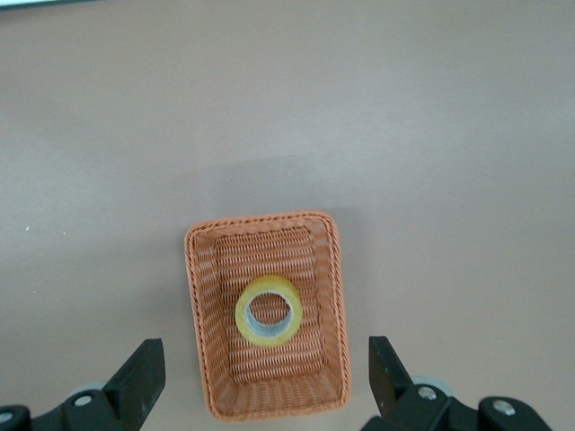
[INFO] width of the tape at (262, 334): 10.9 centimeters.
[INFO] distance from camera to the tape at (262, 334): 58.5 centimeters.
[INFO] the reddish-brown basket at (300, 376) depth from viewpoint: 62.7 centimeters.
